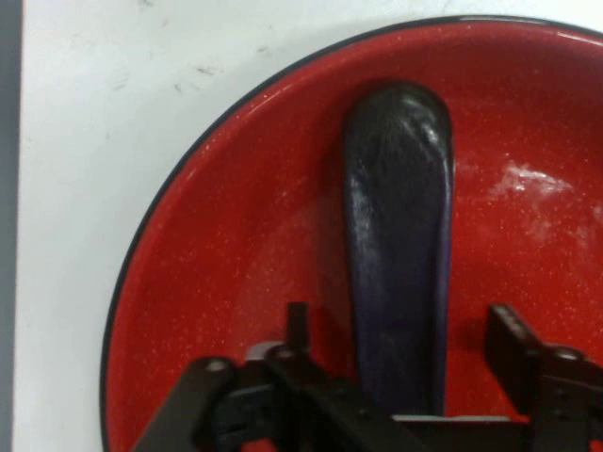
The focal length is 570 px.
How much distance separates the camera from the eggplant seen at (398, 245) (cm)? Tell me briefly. Around 19.2 cm.
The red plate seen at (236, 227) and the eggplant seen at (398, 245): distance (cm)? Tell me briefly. Estimated: 6.8 cm.
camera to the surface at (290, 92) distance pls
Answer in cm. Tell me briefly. Looks like 20.3 cm.
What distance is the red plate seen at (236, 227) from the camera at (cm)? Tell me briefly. Around 22.7 cm.
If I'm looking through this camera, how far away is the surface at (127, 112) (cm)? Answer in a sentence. It's 24.4 cm away.
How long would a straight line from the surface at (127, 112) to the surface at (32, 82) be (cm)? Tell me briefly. About 4.6 cm, straight-line.
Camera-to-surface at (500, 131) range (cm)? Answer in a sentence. The depth is 21.6 cm.
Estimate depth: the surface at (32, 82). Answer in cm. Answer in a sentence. Its depth is about 25.0 cm.
